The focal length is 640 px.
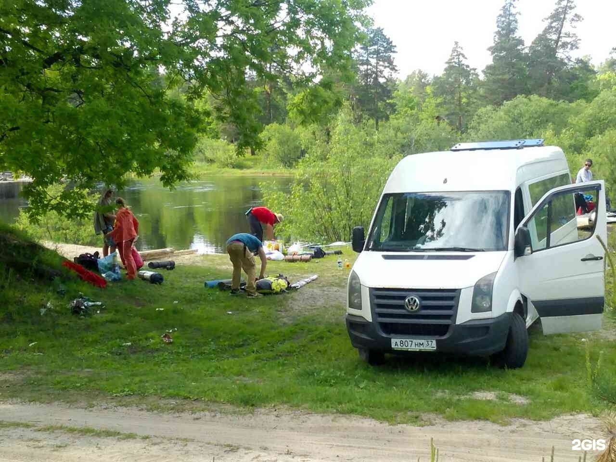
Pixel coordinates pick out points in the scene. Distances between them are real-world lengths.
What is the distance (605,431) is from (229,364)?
243 inches

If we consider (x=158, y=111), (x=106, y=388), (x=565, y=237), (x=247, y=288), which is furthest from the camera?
(x=247, y=288)

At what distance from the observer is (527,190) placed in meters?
8.81

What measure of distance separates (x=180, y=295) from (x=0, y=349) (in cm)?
423

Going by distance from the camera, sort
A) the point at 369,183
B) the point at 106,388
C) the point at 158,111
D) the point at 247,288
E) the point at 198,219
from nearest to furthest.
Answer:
the point at 106,388 → the point at 158,111 → the point at 247,288 → the point at 369,183 → the point at 198,219

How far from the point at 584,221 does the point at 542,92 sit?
66.4 metres

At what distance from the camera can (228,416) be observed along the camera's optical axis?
20.1ft

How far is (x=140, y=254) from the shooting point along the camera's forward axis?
18.3 m

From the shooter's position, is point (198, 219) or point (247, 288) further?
point (198, 219)

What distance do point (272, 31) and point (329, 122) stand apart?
3.60m

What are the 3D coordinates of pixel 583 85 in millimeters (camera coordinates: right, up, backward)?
(29563, 15569, -69188)

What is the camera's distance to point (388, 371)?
788 centimetres

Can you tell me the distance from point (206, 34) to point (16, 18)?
2954mm

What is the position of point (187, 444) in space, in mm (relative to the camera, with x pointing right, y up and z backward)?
(-991, -1762, -5324)

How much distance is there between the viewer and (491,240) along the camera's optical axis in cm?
802

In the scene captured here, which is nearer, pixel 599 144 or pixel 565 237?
pixel 565 237

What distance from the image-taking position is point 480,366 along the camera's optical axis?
7.86 meters

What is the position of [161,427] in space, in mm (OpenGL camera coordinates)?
(-1320, -1773, -5828)

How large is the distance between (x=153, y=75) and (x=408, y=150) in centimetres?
5013

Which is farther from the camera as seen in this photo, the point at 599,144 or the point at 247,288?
the point at 599,144

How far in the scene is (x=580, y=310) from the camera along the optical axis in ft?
26.6

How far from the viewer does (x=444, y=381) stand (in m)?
7.17

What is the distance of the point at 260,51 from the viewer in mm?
11672
